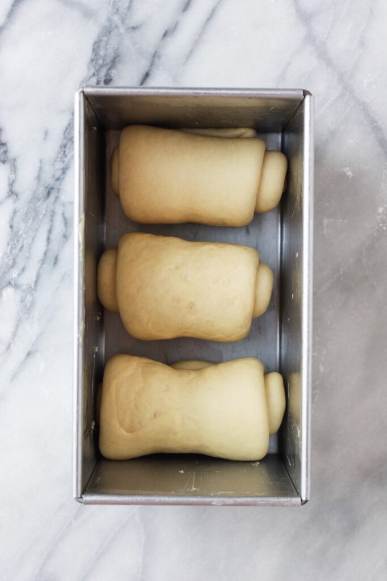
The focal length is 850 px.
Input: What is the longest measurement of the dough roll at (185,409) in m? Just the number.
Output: 0.107
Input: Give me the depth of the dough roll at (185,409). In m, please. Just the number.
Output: 0.502
